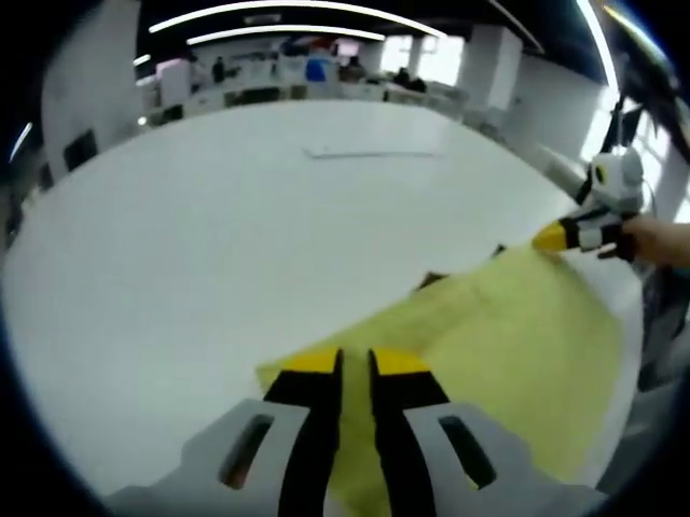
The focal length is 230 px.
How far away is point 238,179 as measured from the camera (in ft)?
0.851

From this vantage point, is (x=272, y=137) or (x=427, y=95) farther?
(x=427, y=95)

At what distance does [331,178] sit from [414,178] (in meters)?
0.121

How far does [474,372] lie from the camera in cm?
11.7

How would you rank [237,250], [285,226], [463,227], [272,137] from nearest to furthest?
[237,250]
[285,226]
[463,227]
[272,137]

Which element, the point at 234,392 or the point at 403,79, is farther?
the point at 403,79

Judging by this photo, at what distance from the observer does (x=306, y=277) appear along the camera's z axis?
0.168 metres

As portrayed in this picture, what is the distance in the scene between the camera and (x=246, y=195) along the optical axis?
9.29 inches

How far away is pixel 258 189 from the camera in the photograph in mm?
247

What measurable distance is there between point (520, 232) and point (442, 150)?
273 millimetres

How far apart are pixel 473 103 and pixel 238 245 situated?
4449mm

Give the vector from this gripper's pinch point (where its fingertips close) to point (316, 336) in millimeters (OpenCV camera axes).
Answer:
(-21, 3, 12)

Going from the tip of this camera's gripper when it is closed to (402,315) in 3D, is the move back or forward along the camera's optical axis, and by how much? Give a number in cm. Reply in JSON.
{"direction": "forward", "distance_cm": 1.9}

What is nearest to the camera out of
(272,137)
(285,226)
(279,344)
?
(279,344)

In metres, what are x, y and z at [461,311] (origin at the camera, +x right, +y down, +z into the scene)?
(0.077, 0.043, 0.148)

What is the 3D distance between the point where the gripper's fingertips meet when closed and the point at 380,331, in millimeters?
22

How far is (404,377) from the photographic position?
0.083 m

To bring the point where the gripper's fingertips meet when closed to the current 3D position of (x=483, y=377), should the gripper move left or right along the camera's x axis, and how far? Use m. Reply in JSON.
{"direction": "right", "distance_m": 0.086}

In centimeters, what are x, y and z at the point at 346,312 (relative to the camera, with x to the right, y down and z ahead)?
(-0.5, 4.1, 15.1)

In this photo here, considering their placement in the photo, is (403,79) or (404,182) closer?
(404,182)

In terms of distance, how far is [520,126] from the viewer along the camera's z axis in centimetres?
313.6

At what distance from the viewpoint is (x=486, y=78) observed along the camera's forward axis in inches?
100.44

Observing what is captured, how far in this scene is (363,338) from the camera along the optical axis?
0.429 feet

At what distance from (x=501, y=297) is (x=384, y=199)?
0.537ft

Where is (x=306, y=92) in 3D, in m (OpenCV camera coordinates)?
(-0.442, -1.497, 1.739)

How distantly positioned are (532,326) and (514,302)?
0.029 m

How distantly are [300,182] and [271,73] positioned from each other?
2102 mm
